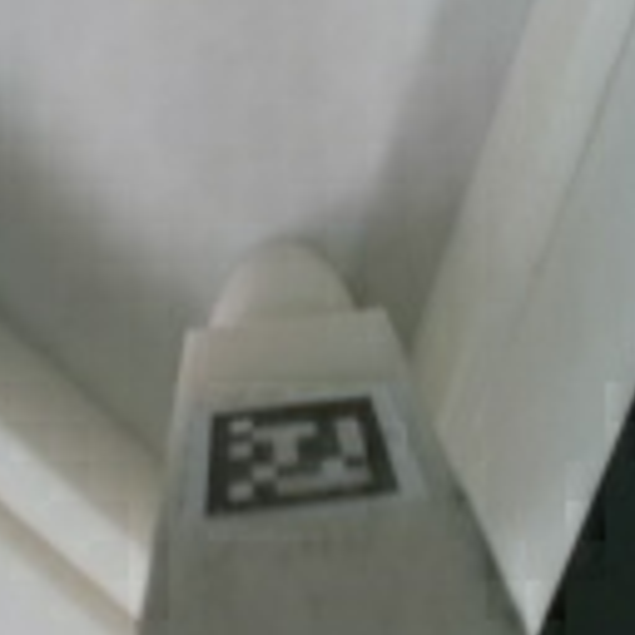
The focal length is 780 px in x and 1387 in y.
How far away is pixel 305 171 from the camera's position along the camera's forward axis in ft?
0.478

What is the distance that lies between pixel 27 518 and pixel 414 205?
75 millimetres

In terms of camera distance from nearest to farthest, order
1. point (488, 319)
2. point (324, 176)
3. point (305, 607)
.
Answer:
point (305, 607)
point (488, 319)
point (324, 176)

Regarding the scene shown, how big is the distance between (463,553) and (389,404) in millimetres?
23

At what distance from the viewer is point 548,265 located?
0.124 meters

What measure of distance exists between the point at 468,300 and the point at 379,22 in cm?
3.5

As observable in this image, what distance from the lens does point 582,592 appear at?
0.163 meters

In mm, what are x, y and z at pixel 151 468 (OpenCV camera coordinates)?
(-31, 16, 145)

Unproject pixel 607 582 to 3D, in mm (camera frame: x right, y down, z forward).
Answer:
(60, 31, 163)

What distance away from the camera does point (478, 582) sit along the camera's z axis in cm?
6.6

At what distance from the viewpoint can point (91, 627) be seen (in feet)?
0.414

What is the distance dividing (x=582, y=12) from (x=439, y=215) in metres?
0.035

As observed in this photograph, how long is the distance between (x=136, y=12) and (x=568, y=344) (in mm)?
80

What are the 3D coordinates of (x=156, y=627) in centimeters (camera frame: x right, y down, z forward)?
(-1.3, 1.4, 6.4)

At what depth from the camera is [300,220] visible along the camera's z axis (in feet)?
0.481

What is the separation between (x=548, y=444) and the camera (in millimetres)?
128

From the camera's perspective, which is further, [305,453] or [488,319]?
[488,319]

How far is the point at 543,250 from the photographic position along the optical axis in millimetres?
124

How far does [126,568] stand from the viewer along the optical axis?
125 mm

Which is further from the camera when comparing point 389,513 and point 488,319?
point 488,319

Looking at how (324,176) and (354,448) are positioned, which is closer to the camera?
(354,448)

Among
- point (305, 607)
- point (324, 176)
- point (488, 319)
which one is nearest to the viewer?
point (305, 607)
